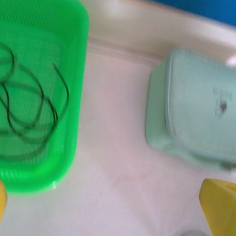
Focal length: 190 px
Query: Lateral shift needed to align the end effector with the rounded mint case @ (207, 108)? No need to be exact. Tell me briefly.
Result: It comes to 215 mm to the right.
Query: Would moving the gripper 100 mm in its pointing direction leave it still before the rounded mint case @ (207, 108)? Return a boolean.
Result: true
